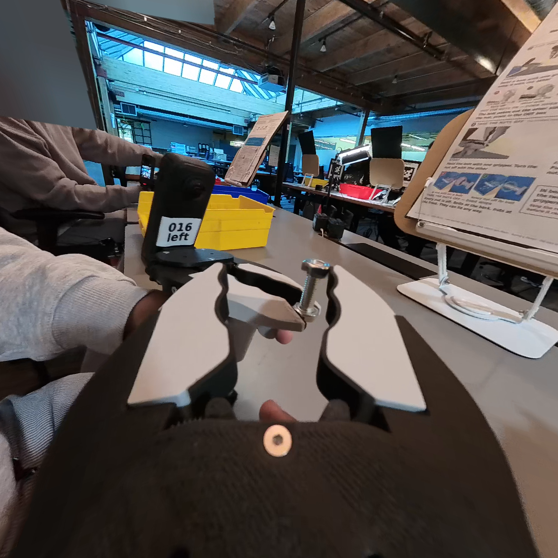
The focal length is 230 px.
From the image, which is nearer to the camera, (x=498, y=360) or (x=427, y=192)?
(x=498, y=360)

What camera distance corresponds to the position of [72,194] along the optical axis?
0.788 m

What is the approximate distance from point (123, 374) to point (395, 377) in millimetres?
79

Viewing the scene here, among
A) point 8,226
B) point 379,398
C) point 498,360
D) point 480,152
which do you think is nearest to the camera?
point 379,398

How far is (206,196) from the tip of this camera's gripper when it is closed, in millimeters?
123

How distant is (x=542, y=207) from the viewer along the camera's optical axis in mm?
308

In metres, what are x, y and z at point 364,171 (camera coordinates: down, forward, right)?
(-1.191, 2.582, 0.944)

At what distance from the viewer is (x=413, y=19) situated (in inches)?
146.32

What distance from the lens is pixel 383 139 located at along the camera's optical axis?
1855 millimetres

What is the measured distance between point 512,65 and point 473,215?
0.278 meters

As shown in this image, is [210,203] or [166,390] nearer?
[166,390]

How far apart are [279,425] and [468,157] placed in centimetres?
51.8

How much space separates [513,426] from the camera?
9.16 inches

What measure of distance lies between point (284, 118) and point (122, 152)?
0.799 meters

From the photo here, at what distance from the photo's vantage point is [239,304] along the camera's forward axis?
152mm

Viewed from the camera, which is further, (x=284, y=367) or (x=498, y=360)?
(x=498, y=360)

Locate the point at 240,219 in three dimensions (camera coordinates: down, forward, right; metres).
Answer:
(-0.140, 0.550, -0.090)

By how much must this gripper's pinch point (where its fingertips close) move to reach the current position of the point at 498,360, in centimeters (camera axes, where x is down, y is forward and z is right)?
(11.9, 17.7, 30.2)

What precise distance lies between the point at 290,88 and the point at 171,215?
5.856ft

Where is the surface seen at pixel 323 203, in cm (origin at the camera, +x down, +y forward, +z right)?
(-84.4, 261.0, 49.4)

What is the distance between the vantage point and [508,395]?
266 mm

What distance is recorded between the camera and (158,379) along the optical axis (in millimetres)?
67

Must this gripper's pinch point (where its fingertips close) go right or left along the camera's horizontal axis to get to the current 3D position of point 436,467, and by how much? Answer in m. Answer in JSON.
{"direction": "right", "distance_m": 0.034}

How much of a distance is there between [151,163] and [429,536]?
115.3 centimetres

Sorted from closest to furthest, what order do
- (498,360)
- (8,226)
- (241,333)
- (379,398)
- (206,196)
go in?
(379,398)
(241,333)
(206,196)
(498,360)
(8,226)

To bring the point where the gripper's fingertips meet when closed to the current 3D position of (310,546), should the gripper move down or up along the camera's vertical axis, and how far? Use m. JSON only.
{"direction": "down", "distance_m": 0.050}

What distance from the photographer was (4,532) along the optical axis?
17.3 centimetres
